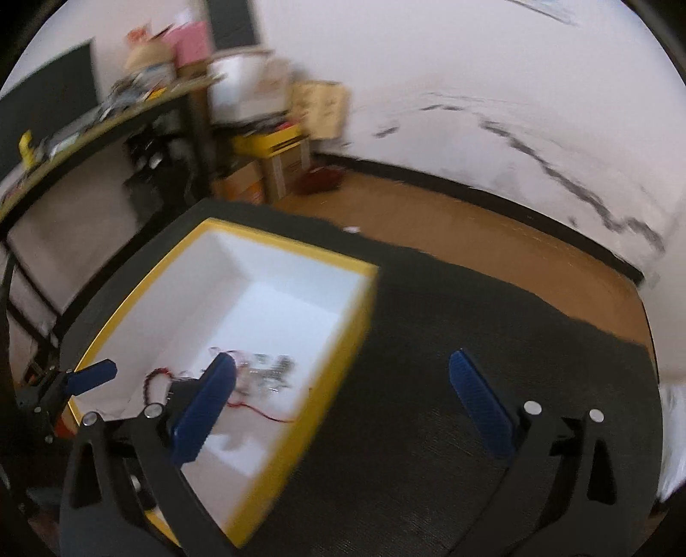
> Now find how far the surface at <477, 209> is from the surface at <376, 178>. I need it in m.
0.651 m
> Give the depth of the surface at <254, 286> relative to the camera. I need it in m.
0.374 m
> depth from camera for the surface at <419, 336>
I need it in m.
0.323 m
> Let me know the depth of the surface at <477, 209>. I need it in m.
1.343 m
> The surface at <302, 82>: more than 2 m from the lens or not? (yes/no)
no
